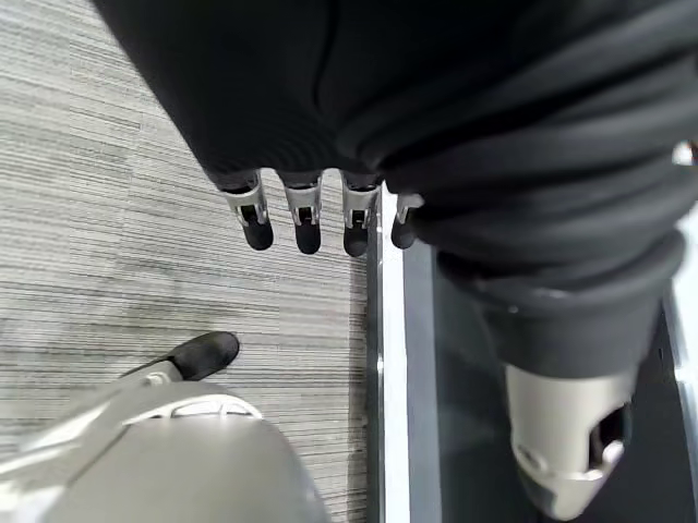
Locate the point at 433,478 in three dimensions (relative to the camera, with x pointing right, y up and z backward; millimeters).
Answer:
(129, -335, -581)

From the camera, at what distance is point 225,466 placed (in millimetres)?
103

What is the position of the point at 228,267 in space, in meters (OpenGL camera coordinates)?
(-0.230, 0.026, -0.610)

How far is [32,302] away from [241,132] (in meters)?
0.593

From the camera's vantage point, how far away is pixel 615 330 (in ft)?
0.184

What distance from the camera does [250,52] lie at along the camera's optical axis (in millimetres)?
55

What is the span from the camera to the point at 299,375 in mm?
645

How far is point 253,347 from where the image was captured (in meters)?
0.612

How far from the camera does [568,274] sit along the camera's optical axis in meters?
0.053

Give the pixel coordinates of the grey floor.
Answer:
(130, 219)

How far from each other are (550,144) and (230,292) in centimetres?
61.5

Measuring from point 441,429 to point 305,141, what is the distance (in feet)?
2.038

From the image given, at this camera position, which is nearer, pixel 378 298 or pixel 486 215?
pixel 486 215

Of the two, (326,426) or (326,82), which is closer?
(326,82)

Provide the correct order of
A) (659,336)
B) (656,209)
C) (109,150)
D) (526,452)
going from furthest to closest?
(109,150) → (659,336) → (526,452) → (656,209)

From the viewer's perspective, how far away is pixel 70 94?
533 mm

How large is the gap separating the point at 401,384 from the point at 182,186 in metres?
0.506

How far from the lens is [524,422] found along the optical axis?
6.9 cm
